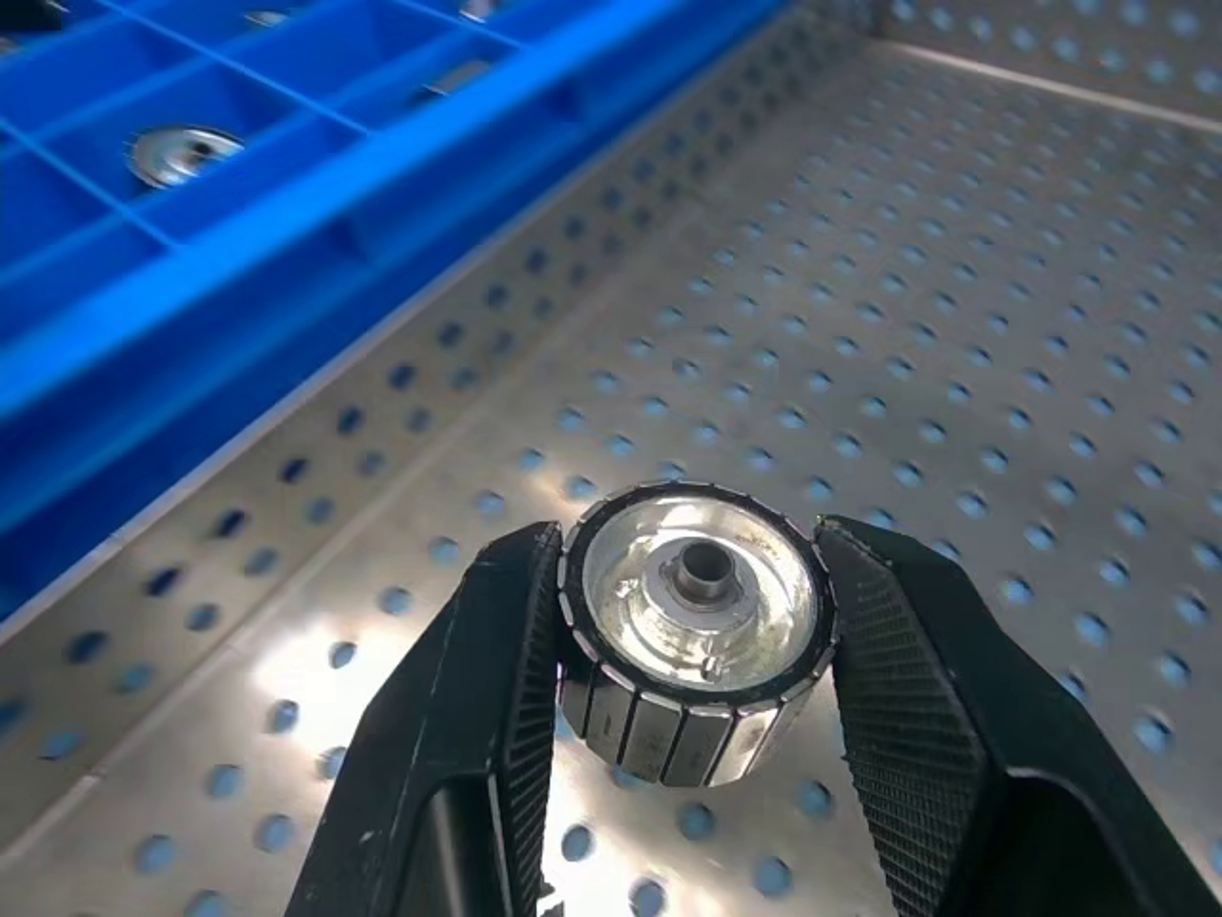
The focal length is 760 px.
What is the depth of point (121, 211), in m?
0.216
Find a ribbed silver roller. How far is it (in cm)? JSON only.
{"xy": [694, 591], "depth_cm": 8.6}
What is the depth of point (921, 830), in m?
0.068
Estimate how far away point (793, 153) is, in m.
0.280
